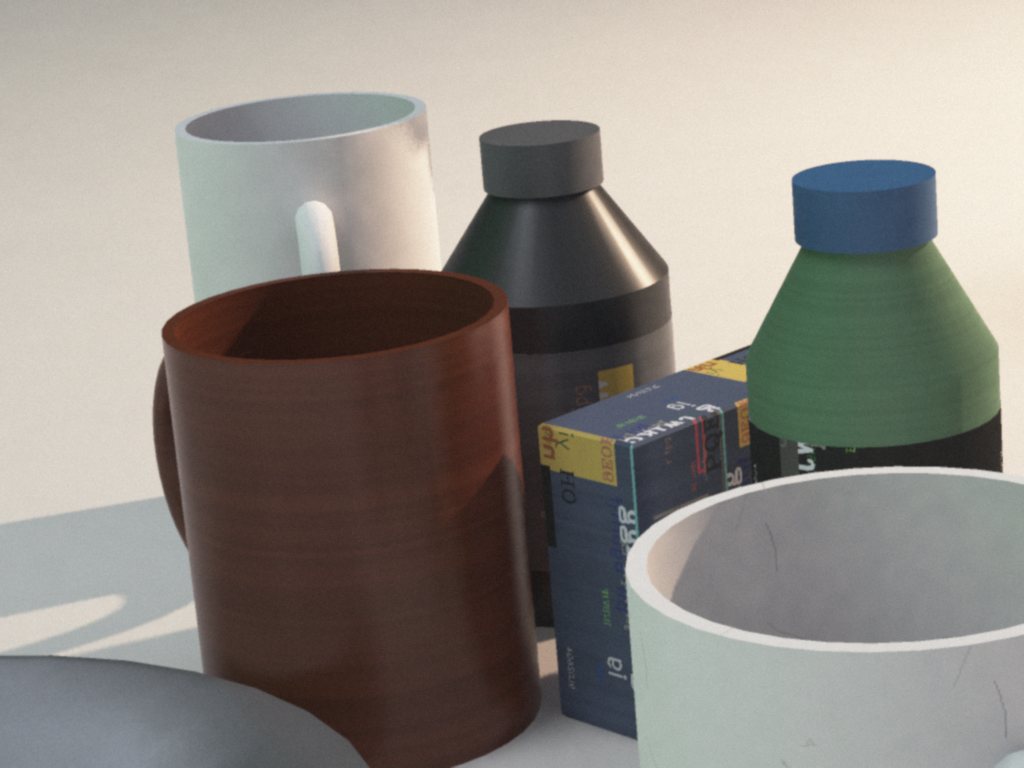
farther from camera: point 351,294 than point 466,0? no
How far from the camera would you say the mug at 357,505 is, in inches? roughly 22.7in
Can you measure point 608,443 to point 351,294, in inches? roughly 3.4in
Estimate how far from the lens point 901,679 is. (Unit: inches) roughly 14.0in
Camera distance of point 267,209, in inches? roughly 28.3in
Tell me the distance from the camera to point 52,622. (Unit: inches) roughly 27.8in
